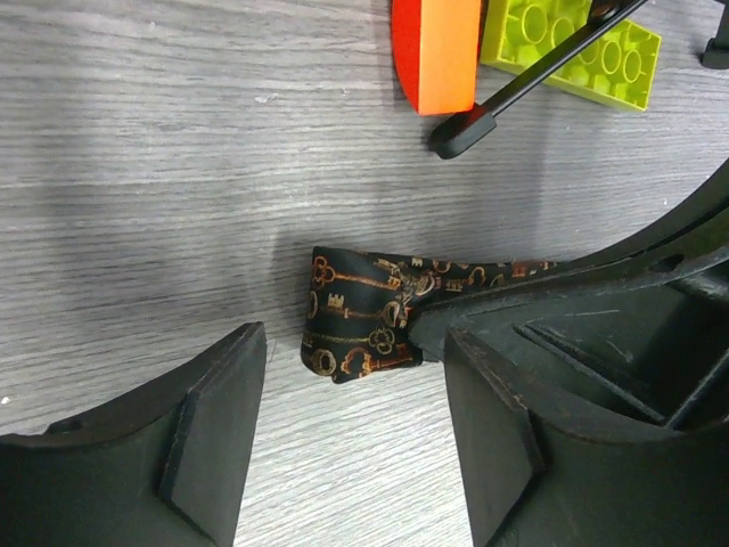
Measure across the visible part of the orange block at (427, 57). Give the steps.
Real span ~ 2.7 cm
Endpoints: (394, 57), (476, 57)
Apparent span = 476 - 394 = 82 px
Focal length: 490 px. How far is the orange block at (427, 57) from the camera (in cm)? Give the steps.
Distance = focal length * real span / apparent span = 490 * 2.7 / 82 = 16.1 cm
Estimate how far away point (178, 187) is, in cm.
13.6
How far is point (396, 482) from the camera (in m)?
0.208
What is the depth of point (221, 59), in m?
0.135
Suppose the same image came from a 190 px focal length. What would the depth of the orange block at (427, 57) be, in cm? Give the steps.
Distance = focal length * real span / apparent span = 190 * 2.7 / 82 = 6.3 cm
